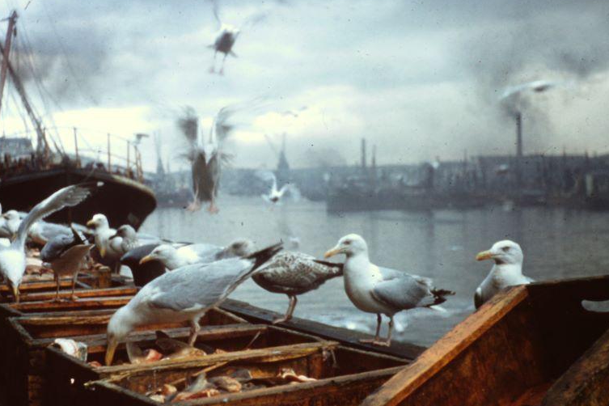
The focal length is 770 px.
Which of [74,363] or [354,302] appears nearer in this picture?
[74,363]

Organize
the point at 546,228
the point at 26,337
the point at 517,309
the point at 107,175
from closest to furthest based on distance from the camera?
the point at 517,309
the point at 26,337
the point at 107,175
the point at 546,228

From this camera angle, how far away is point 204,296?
12.4 ft

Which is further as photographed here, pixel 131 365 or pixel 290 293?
pixel 290 293

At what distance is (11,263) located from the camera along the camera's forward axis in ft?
19.7

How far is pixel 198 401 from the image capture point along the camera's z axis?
8.01ft

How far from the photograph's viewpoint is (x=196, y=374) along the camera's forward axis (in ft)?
10.4

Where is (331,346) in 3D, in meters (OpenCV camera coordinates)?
(0.12, 0.64, 3.48)

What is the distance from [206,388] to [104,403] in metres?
0.39

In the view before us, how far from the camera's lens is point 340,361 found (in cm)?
346

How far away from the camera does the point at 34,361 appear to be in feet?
12.1

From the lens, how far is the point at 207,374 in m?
3.28

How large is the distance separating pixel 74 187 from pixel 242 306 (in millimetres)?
1825

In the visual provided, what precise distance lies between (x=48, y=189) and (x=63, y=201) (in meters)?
19.3

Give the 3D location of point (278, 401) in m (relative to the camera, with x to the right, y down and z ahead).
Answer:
(-0.09, 0.66, 2.58)

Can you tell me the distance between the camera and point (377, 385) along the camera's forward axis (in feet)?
9.40

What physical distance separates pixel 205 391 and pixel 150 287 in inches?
40.9

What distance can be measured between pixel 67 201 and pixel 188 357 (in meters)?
3.78

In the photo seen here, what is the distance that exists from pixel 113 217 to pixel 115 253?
1945cm

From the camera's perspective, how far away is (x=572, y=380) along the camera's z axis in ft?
6.18

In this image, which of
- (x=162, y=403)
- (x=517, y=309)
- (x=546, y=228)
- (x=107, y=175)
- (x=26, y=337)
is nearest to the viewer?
(x=162, y=403)

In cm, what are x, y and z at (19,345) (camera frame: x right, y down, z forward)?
(-145, 73, 390)

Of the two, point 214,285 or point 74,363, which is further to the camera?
point 214,285
